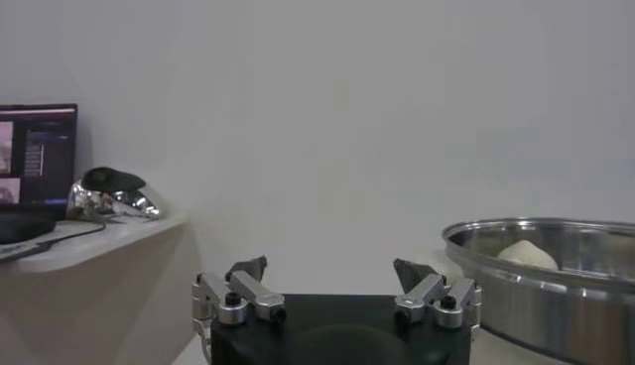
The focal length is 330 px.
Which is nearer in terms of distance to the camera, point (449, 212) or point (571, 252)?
point (571, 252)

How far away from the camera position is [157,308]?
2.546 feet

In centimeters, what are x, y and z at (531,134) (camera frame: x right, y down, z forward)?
(43.8, -10.2, 66.8)

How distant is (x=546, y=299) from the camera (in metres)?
0.27

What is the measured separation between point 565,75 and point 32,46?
3.925 ft

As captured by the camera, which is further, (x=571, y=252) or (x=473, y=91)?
(x=473, y=91)

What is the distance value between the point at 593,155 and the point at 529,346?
572 millimetres

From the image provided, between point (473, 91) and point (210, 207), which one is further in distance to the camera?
point (210, 207)

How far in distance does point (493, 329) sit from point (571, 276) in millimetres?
89

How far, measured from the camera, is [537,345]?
0.912ft

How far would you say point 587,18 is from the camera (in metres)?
0.64

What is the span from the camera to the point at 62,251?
45.1 centimetres

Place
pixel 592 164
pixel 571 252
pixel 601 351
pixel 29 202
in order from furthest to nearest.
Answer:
pixel 29 202 > pixel 592 164 > pixel 571 252 > pixel 601 351

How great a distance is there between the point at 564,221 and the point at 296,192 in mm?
480

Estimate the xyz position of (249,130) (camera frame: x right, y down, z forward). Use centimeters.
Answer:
(-15.4, -11.9, 72.5)

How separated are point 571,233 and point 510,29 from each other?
1.424ft

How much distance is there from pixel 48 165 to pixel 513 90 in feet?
3.42

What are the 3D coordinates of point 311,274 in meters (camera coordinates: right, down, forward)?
(-0.018, 0.202, 0.732)

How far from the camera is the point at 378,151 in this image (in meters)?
0.70

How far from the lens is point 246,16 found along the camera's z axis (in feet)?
2.34

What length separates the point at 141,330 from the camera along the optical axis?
0.78 metres

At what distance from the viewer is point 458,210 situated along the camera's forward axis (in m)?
0.69

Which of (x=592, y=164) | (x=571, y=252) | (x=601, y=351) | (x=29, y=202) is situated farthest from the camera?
(x=29, y=202)
